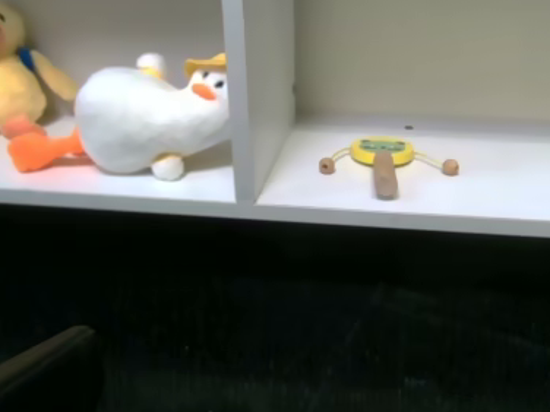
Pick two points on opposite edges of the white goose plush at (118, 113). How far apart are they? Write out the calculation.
Physical size ~ 7.3 cm
Endpoints: (118, 67), (118, 171)
Apparent size = 171 - 67 = 104 px
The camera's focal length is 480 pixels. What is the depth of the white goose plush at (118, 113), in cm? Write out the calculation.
Depth = focal length * physical size / apparent size = 480 * 7.3 / 104 = 33.7 cm
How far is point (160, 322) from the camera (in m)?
0.34
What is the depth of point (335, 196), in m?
0.32
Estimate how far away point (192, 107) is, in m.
0.33
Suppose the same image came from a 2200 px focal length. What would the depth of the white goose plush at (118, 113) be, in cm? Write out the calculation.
Depth = focal length * physical size / apparent size = 2200 * 7.3 / 104 = 154.4 cm
